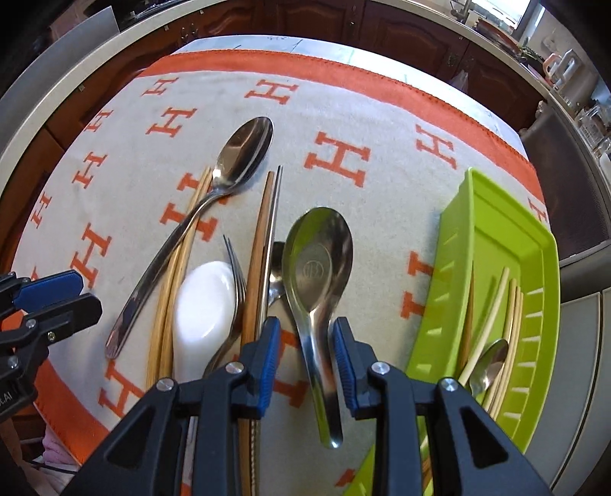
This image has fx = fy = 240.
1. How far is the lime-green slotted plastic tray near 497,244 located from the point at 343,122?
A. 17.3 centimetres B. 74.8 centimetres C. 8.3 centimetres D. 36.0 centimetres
A
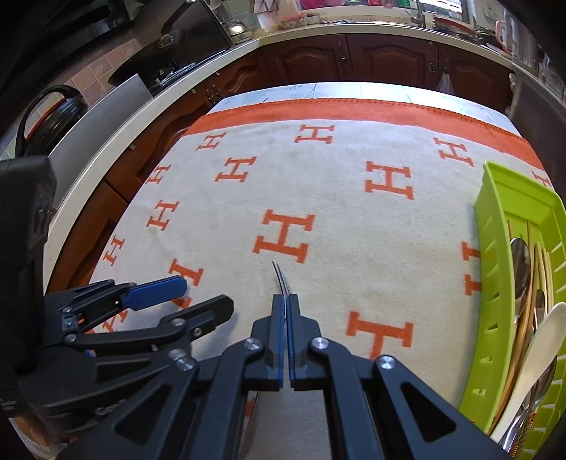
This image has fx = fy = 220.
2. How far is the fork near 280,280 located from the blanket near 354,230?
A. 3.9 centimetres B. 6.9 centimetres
B
